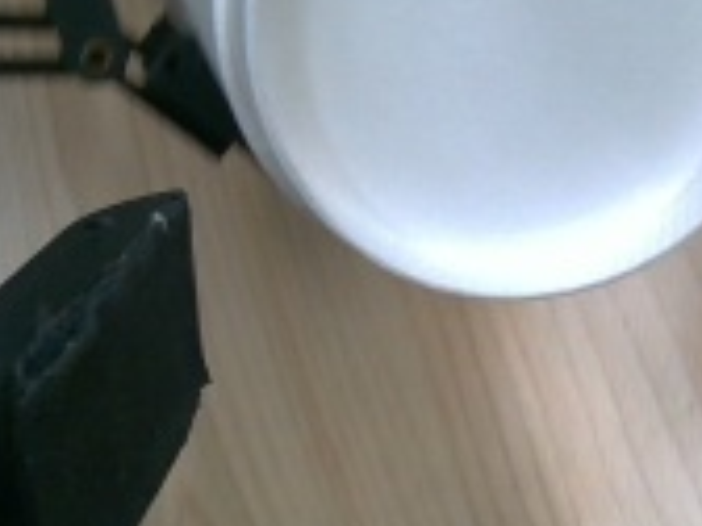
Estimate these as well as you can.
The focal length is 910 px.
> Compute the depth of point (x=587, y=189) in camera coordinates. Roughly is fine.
Estimated at 11 centimetres.
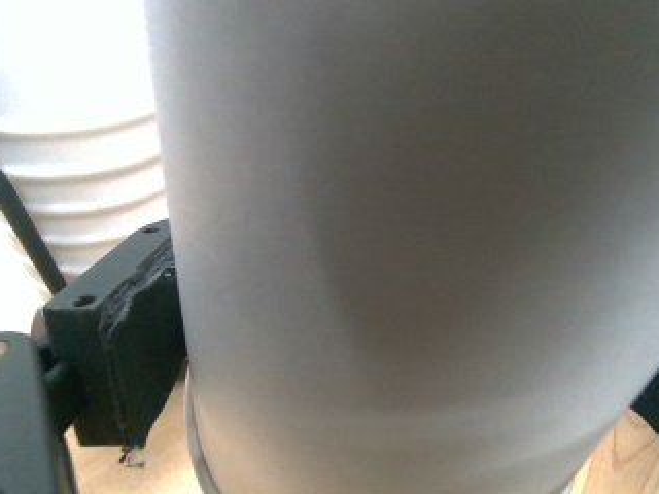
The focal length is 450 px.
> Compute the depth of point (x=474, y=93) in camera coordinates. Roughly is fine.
Estimated at 4 centimetres.
